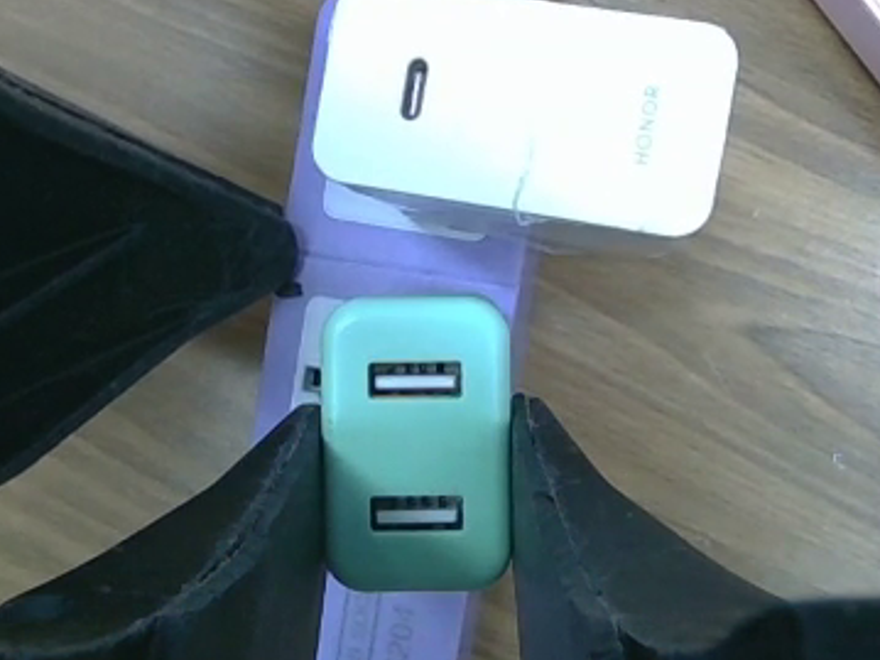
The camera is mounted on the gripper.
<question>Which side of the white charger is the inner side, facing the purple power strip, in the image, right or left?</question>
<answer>left</answer>
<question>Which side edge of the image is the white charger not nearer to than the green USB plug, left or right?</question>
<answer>left</answer>
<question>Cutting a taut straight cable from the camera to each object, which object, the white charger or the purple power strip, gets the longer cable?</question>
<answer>the purple power strip</answer>
